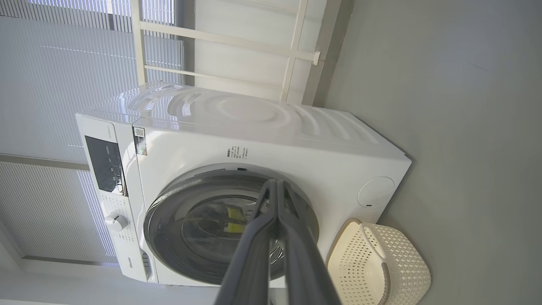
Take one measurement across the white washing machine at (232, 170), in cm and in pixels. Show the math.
True span ≈ 80.1 cm
Edge pixels: (101, 205), (377, 133)
Span in pixels = √((377 - 101)² + (205 - 133)²) = 285 px
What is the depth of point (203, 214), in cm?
54.8
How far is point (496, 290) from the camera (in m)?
0.330
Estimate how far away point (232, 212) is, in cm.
55.9
